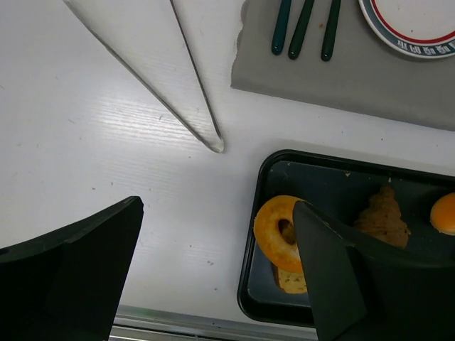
Does the part of the green-rimmed plate at pixel (417, 28) lie within pixel columns 0 to width / 2? Answer: no
Would a gripper starting at the left edge of the image have more or less risk of hitting the glossy orange bun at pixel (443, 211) than one at the right edge? Answer: less
Relative to the glossy orange bun, is steering to the left a move away from or toward it? Answer: away from
